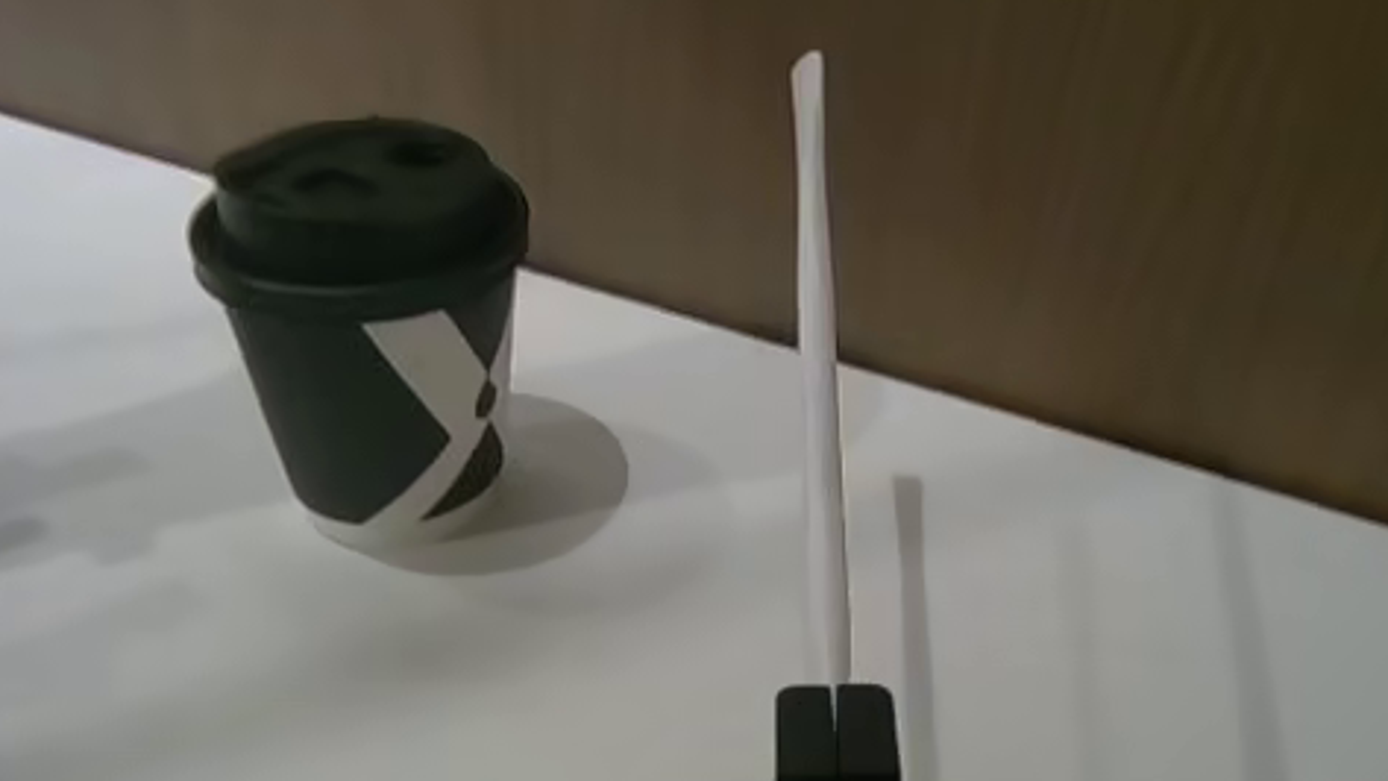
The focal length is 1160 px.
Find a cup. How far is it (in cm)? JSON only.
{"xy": [359, 245], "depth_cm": 28.4}
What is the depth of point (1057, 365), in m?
0.418
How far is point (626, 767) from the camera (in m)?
0.292
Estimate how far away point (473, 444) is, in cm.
33.5
